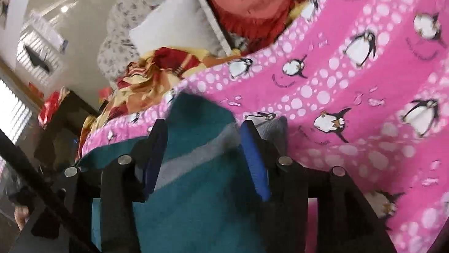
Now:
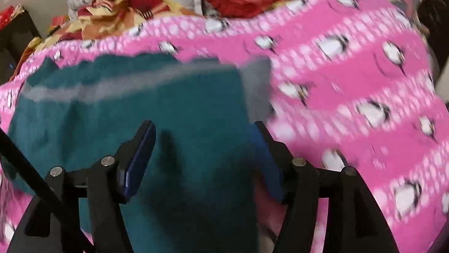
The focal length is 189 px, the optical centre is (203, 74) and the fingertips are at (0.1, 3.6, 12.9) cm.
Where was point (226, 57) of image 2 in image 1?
[259, 99]
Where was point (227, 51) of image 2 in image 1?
[258, 91]
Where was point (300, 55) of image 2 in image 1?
[330, 73]
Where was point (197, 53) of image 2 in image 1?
[231, 105]
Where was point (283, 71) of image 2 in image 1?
[317, 99]
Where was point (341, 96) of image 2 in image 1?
[382, 111]
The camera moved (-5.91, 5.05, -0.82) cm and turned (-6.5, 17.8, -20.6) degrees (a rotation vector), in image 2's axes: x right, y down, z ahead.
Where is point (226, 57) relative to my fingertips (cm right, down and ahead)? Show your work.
In image 1: (259, 99)
Lens distortion: small
With the camera's turn undone = (259, 99) rotated by (6.5, -17.8, 20.6) degrees = (192, 84)
Disparity in x = 192 − 226 = -34 px
Pixels from centre = 192 − 203 = -11 px
Depth = (focal length × move right − pixels from centre × move ahead) ÷ disparity = (189 × (-5.91) − (-11) × (-0.82)) ÷ (-34) = (-1116.99 − 9.02) ÷ (-34) = -1126.01 ÷ (-34) = 33.1 cm
Right of the camera = (x − centre x) × depth ÷ focal length = (226 − 203) × 33.1 ÷ 189 = 4.0 cm
Down from the camera = (y − centre y) × depth ÷ focal length = (57 − 74) × 33.1 ÷ 189 = -3.0 cm
Offset = (right, down, depth) − fingertips = (4.0, -3.0, 33.1) − (0.1, 3.6, 12.9) = (3.9, -6.6, 20.2) cm
Between the fingers? no
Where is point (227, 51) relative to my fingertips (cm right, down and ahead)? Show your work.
In image 1: (258, 91)
Lens distortion: small
With the camera's turn undone = (258, 91) rotated by (6.5, -17.8, 20.6) degrees = (194, 77)
Disparity in x = 194 − 227 = -33 px
Pixels from centre = 194 − 203 = -9 px
Depth = (focal length × move right − pixels from centre × move ahead) ÷ disparity = (189 × (-5.91) − (-9) × (-0.82)) ÷ (-33) = (-1116.99 − 7.38) ÷ (-33) = -1124.37 ÷ (-33) = 34.1 cm
Right of the camera ≈ 4.5 cm
Down from the camera ≈ -4.2 cm
Offset = (right, down, depth) − fingertips = (4.5, -4.2, 34.1) − (0.1, 3.6, 12.9) = (4.4, -7.8, 21.2) cm
Between the fingers? no
